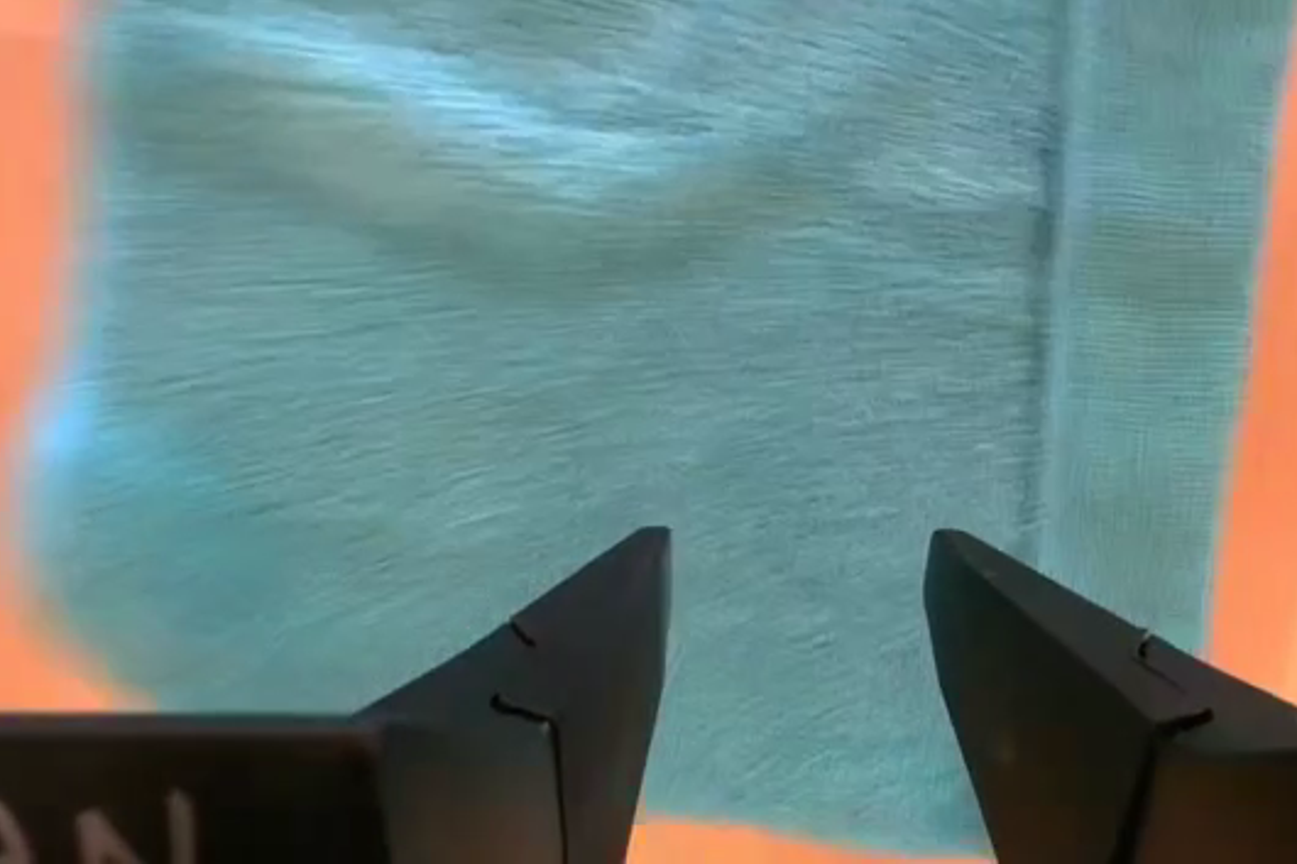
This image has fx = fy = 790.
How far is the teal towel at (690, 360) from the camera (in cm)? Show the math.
Real span ≈ 25.4 cm
Edge pixels: (79, 273), (1227, 437)
Span in pixels = √((1227 − 79)² + (437 − 273)²) = 1160 px
Depth = focal length × real span ÷ span in pixels = 790 × 25.4 ÷ 1160 = 17.3 cm
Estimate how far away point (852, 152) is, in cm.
17.1
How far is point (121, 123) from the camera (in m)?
0.157
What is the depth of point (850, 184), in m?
0.171
